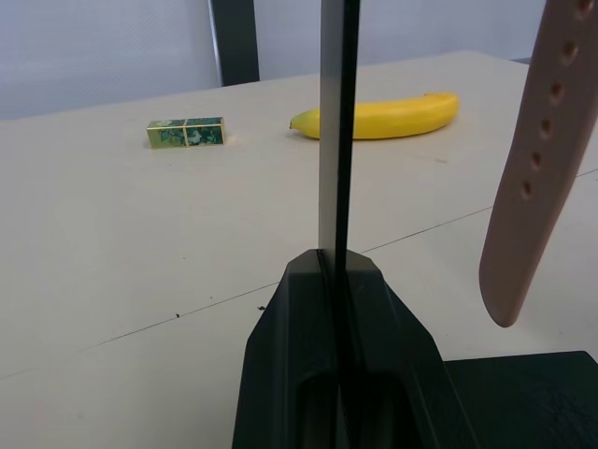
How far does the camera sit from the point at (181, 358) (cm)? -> 16.6
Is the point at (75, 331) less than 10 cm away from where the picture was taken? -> No.
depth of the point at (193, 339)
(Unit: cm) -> 17.5
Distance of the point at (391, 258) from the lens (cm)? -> 21.7
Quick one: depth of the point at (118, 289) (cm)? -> 20.4
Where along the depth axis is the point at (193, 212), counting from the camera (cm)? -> 26.6
